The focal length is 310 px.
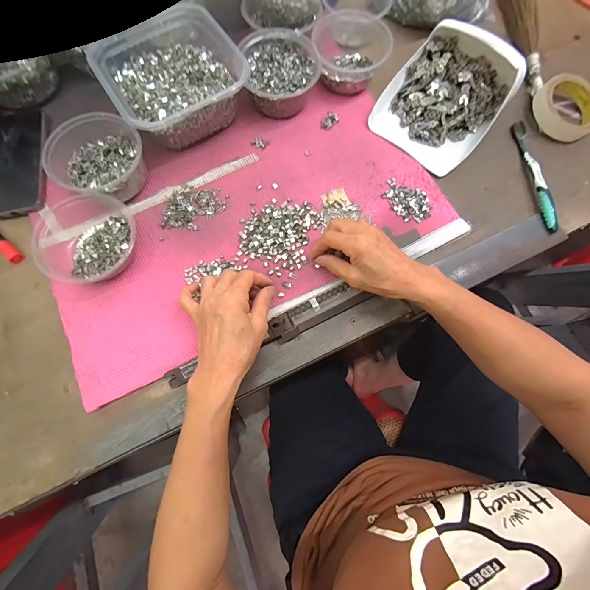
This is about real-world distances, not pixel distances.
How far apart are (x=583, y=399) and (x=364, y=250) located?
253 mm

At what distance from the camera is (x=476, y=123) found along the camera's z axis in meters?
0.463

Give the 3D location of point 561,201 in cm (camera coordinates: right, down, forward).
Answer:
(38.7, -13.6, 44.6)

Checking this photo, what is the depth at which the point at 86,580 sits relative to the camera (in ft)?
2.435

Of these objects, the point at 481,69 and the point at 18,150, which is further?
the point at 18,150

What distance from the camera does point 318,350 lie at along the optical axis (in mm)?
383

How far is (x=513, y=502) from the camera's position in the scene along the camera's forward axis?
0.267 m

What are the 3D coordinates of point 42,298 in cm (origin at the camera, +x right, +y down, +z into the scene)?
(-32.2, 0.5, 39.3)

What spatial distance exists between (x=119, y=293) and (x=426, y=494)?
1.499 feet

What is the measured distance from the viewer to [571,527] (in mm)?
233

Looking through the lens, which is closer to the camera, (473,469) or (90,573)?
(473,469)

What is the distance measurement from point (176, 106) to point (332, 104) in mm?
230

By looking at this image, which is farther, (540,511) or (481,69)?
(481,69)

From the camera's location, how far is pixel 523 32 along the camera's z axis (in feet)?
1.695

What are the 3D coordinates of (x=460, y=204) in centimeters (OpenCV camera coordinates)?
(23.7, -12.9, 44.0)

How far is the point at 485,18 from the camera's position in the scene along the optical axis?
0.543 m

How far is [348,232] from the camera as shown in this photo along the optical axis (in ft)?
1.155

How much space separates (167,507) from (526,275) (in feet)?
3.261

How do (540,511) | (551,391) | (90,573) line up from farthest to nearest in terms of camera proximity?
(90,573)
(551,391)
(540,511)

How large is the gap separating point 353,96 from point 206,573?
61.9 cm

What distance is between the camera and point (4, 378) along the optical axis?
0.369 m

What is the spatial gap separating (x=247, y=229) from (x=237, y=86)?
0.190m

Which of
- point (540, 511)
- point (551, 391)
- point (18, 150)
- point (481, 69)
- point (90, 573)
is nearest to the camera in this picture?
point (540, 511)
